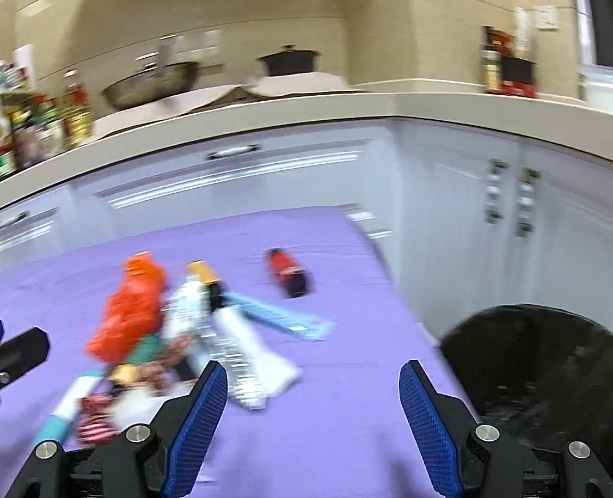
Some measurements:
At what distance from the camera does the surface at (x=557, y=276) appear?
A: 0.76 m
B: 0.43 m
B: 0.43 m
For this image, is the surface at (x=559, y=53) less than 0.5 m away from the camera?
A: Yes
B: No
B: No
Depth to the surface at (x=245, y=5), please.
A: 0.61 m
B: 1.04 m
B: 1.04 m
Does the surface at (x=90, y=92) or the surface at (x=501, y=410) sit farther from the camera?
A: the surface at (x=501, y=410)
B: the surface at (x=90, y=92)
B: the surface at (x=90, y=92)
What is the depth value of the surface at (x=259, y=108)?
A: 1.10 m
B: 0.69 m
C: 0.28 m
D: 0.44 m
B: 0.69 m
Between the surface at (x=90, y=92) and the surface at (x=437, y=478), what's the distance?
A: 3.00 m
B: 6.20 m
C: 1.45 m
C: 1.45 m
